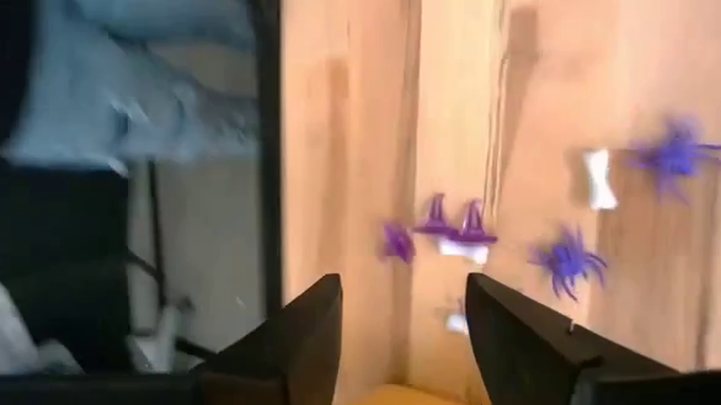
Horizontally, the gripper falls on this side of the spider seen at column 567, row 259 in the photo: left
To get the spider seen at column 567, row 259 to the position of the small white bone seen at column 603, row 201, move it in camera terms 1.0 cm to the right, 2.6 cm up and 1.0 cm back.
